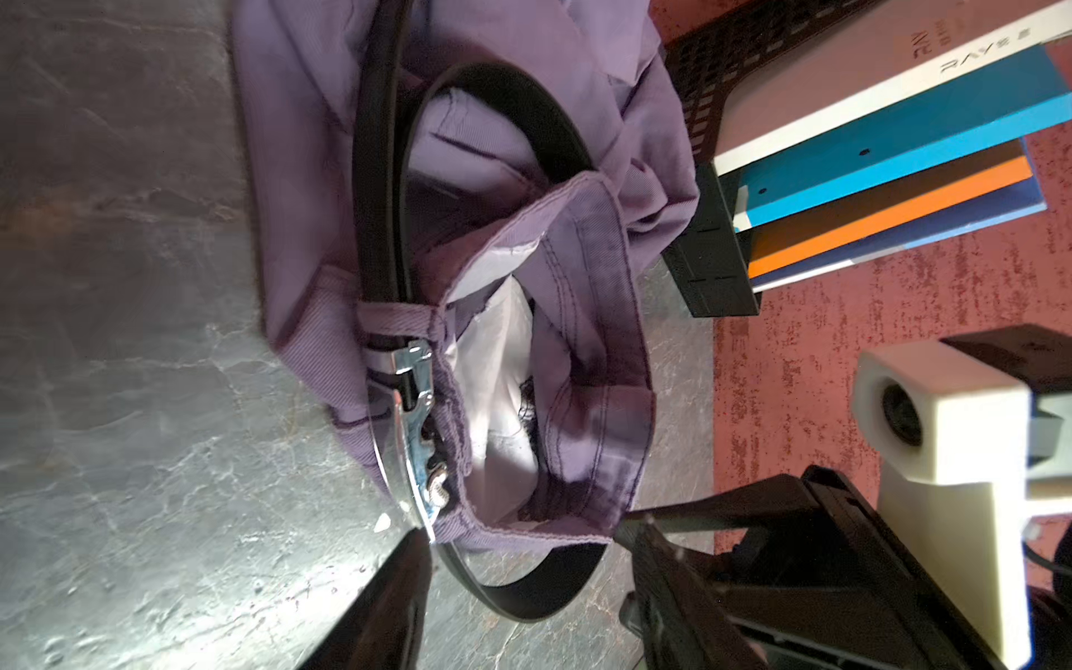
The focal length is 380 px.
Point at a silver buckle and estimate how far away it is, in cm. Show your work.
Position in the image: (403, 450)
Edge pixels: (375, 447), (430, 440)
Apparent size = sqrt((430 - 375)^2 + (447 - 440)^2) = 55 px
Real size: about 2.2 cm
Distance = focal length * real size / apparent size = 380 * 2.2 / 55 = 15.2 cm
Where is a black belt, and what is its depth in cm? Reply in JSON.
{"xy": [388, 108], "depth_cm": 14.6}
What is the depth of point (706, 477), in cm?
60.7
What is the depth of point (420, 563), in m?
0.086
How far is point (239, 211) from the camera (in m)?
0.153
